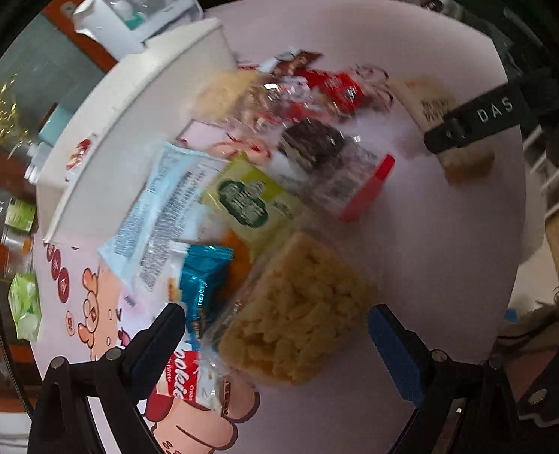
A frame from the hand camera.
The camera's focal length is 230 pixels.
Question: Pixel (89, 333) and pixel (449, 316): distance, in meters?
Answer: 0.365

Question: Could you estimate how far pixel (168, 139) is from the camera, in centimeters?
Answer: 22.1

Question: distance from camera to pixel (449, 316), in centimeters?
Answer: 11.6

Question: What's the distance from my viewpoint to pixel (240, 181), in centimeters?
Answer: 14.6

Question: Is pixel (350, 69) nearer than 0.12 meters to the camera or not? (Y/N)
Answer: N

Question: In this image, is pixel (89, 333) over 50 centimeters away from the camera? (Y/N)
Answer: N

